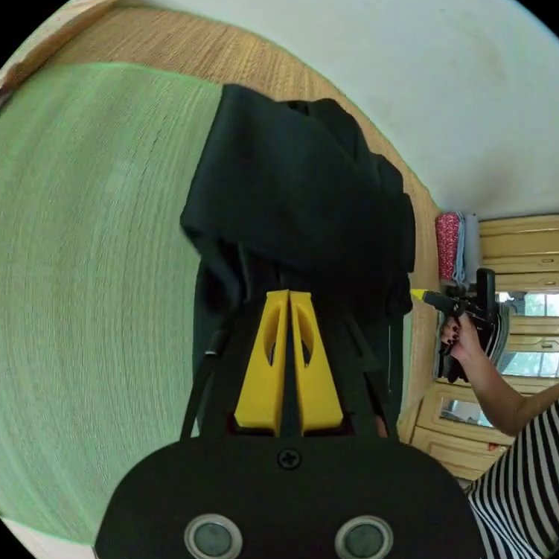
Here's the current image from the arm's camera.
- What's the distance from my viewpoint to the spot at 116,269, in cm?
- 18.3 cm
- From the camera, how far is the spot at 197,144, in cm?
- 24.3 cm
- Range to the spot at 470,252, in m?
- 0.842 m
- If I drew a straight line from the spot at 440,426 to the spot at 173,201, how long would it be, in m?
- 2.165 m
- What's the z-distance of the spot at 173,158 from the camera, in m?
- 0.224 m
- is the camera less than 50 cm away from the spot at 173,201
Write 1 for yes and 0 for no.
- 1
